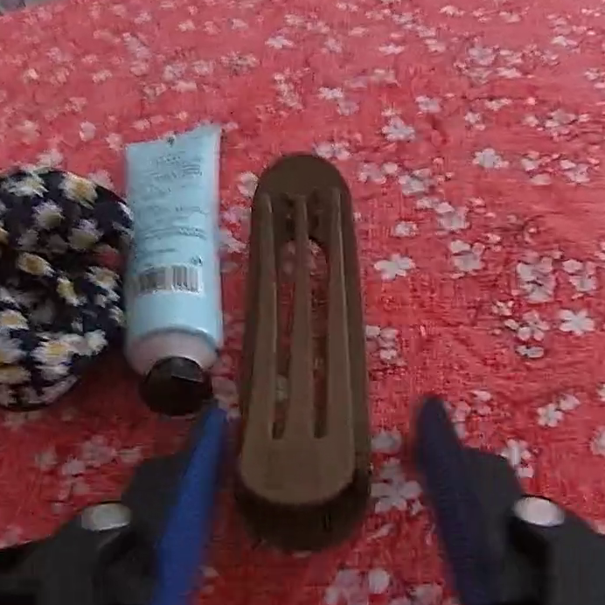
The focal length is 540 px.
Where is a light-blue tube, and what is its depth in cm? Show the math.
Pixel: (173, 243)
Edges: (125, 269), (221, 268)
Apparent span = sqrt((221 - 125)**2 + (269 - 268)**2) = 96 px
Actual span ~ 2.6 cm
Depth = focal length * actual span / apparent span = 540 * 2.6 / 96 = 14.6 cm
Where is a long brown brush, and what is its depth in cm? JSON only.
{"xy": [302, 322], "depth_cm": 12.5}
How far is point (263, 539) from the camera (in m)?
0.10
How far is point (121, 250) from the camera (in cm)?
14.5
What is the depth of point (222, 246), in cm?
16.5
